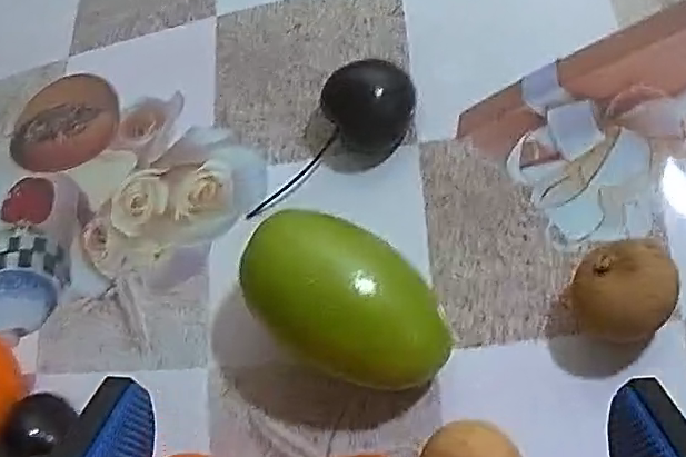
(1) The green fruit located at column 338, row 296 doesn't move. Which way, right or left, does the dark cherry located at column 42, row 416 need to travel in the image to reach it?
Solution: right
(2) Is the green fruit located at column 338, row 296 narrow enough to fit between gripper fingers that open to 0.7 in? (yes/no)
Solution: no
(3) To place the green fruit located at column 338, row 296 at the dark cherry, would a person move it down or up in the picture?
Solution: down
